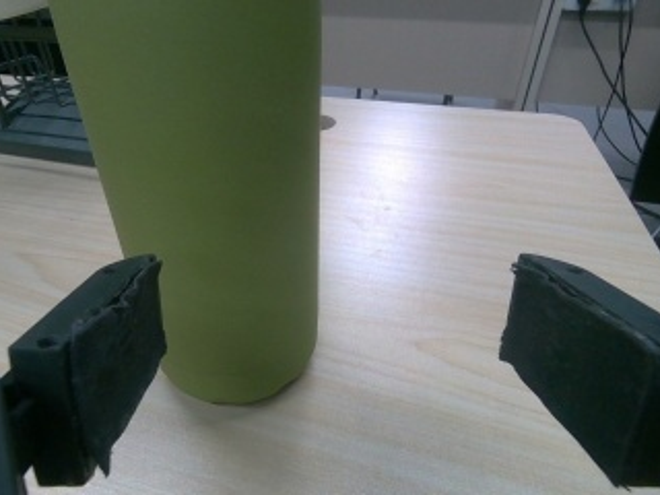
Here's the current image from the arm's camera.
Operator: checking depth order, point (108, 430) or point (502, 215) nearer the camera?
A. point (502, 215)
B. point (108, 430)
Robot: B
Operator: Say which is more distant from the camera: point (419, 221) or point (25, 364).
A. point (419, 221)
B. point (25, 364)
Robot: A
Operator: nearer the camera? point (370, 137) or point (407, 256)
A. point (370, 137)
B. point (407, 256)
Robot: B
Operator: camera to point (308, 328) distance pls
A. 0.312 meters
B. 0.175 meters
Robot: B
